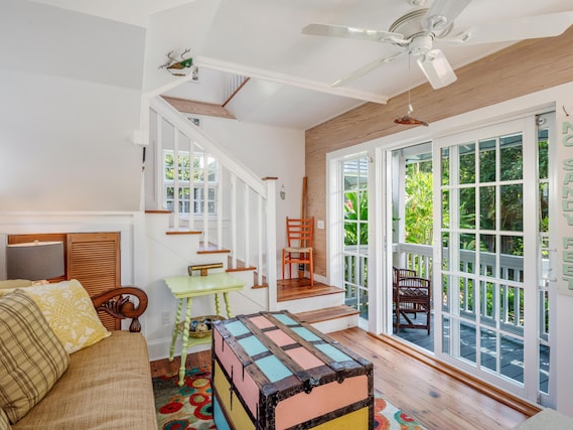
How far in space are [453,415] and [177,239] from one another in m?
2.52

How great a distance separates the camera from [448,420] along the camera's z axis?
202 centimetres

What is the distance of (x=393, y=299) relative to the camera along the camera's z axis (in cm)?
372

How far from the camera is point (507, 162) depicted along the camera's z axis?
234cm

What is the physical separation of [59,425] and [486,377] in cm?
276

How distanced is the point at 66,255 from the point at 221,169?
1.50m

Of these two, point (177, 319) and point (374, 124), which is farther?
point (374, 124)

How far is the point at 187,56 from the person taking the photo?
1867mm

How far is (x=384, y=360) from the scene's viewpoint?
2849 millimetres

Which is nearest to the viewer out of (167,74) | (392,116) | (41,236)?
(167,74)

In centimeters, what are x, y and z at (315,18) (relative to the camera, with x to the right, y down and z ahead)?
(18, -124, 196)

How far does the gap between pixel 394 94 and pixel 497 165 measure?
3.92ft

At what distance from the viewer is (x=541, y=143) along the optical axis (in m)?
2.21

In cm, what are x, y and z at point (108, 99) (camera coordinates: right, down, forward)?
(-114, -74, 197)

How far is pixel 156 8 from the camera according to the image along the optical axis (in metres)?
1.46

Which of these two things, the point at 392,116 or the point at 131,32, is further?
the point at 392,116

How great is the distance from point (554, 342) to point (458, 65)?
6.94ft

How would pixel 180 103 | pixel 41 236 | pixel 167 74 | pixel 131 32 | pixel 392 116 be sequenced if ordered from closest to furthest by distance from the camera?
pixel 131 32, pixel 167 74, pixel 41 236, pixel 392 116, pixel 180 103

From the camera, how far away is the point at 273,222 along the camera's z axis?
3165 millimetres

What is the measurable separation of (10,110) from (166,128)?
75.4 inches

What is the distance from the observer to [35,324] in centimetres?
145

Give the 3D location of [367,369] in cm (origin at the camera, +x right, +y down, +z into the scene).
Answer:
(37, 71, 144)

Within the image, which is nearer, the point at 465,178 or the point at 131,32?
the point at 131,32
